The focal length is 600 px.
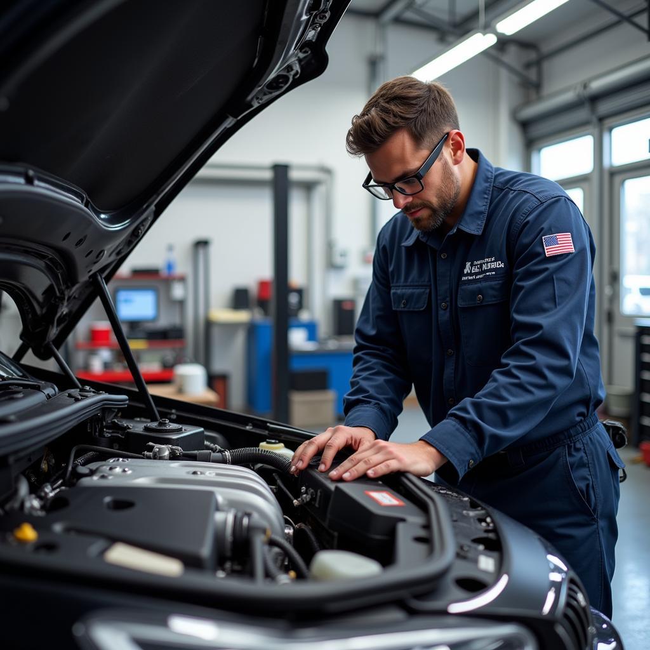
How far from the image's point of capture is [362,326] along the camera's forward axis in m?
1.67

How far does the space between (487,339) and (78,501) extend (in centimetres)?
90

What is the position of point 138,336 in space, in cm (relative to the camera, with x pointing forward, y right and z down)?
(571, -177, 11)

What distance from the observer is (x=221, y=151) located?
6625 mm

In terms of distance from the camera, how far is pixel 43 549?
702 millimetres

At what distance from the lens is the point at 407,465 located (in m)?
1.08

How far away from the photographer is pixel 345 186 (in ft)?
22.9

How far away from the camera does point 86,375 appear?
521cm

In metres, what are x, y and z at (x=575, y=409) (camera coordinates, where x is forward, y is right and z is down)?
(1.30, 0.54, 0.18)

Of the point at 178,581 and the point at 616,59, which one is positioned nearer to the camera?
the point at 178,581

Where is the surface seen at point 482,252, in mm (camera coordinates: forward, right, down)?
(1383, 360, -165)

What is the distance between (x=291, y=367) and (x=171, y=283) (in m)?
1.60

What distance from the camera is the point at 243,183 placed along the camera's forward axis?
6.64m

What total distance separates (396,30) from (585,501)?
6923mm

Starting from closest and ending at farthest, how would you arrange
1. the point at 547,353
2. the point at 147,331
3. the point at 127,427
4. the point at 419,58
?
the point at 547,353, the point at 127,427, the point at 147,331, the point at 419,58

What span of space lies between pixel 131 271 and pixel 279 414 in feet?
8.57

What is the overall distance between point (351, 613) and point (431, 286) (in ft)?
3.09

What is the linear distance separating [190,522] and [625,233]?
6288 mm

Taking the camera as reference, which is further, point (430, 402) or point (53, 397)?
point (430, 402)

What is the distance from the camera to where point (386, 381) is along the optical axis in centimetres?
152

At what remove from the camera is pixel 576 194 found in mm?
6625

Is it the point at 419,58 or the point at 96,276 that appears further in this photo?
the point at 419,58

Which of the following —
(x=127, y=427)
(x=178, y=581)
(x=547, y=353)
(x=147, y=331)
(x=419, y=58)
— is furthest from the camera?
(x=419, y=58)
